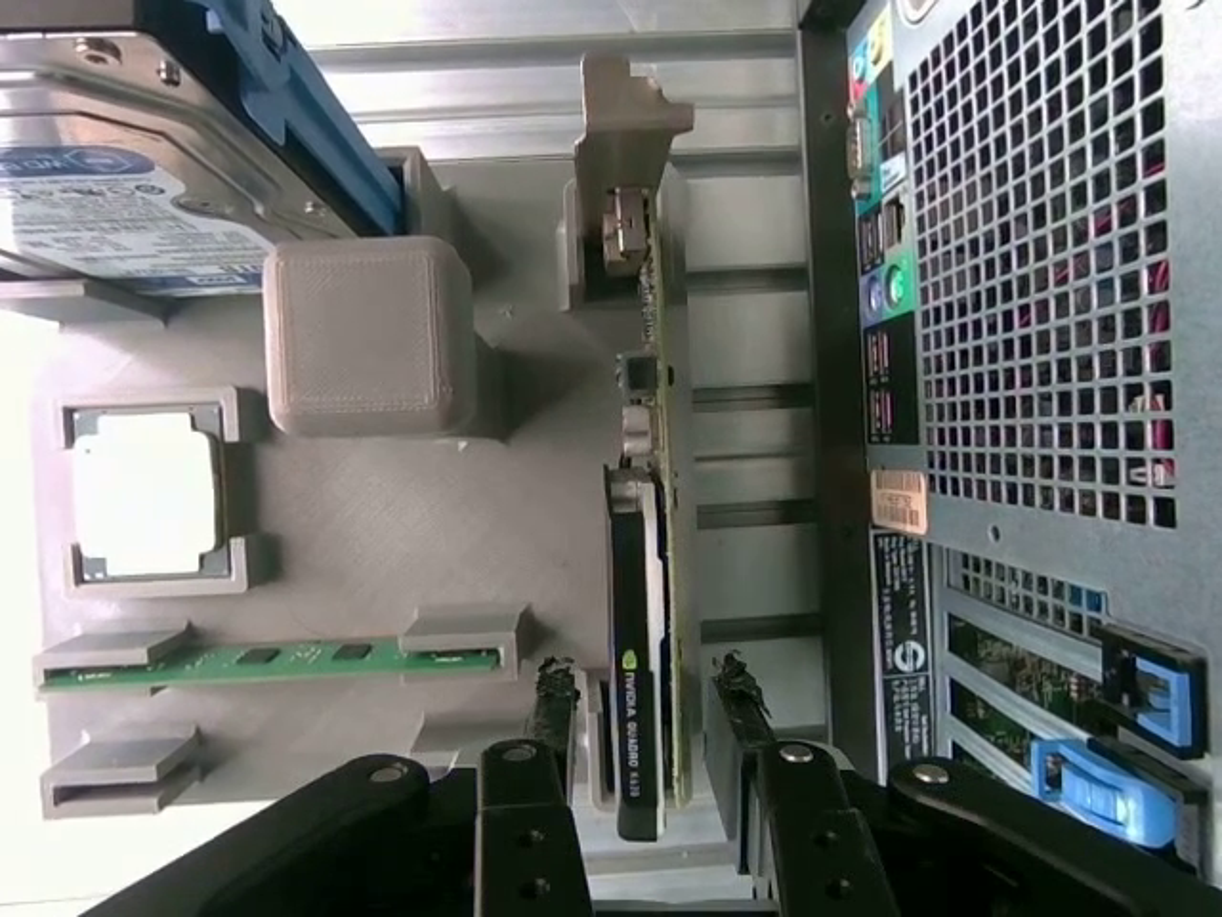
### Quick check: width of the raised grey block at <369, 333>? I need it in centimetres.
3.1 centimetres

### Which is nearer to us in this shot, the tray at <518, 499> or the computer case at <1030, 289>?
The computer case

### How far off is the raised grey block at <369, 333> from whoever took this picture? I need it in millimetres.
109 millimetres

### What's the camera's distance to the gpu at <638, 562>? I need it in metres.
0.176 metres

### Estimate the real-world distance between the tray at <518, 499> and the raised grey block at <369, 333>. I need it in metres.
0.145 metres

